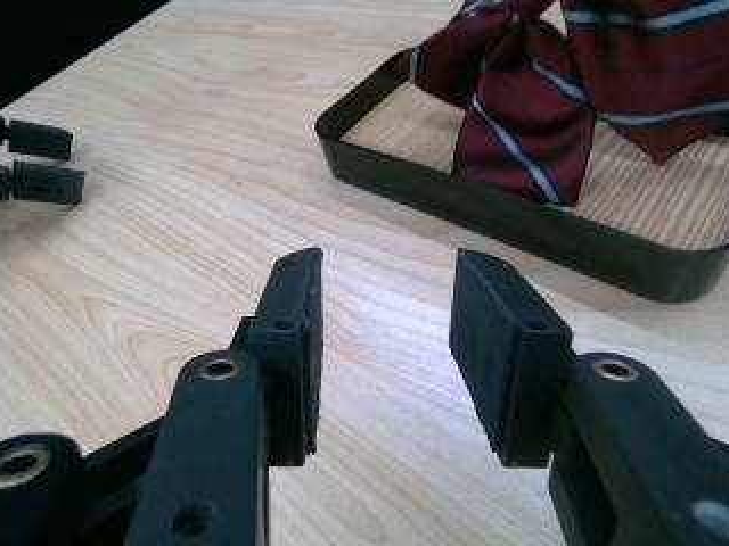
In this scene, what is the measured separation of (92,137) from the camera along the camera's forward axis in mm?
384

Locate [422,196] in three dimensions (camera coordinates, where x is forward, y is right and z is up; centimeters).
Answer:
(24.1, 2.8, 3.7)

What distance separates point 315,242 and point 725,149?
0.192 meters

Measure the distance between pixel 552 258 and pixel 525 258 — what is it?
0.038ft

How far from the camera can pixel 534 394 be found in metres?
0.078

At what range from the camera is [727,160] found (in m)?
0.218

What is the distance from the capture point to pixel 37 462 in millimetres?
55

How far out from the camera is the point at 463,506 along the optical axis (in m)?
0.161

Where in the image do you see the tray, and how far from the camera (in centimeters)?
(550, 233), 20.2 centimeters

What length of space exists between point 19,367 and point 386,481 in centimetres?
19.4

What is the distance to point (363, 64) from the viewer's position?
362mm

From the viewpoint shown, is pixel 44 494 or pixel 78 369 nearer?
pixel 44 494

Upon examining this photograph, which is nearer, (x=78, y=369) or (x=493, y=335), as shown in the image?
(x=493, y=335)

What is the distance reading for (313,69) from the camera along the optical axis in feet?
1.227

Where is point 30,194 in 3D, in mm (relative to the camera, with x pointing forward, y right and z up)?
(299, -207, 49)

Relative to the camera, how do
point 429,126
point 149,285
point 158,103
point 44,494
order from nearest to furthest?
point 44,494, point 149,285, point 429,126, point 158,103

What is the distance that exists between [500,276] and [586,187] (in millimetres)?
159

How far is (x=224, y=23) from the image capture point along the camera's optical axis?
47.4 cm

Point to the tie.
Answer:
[595,78]
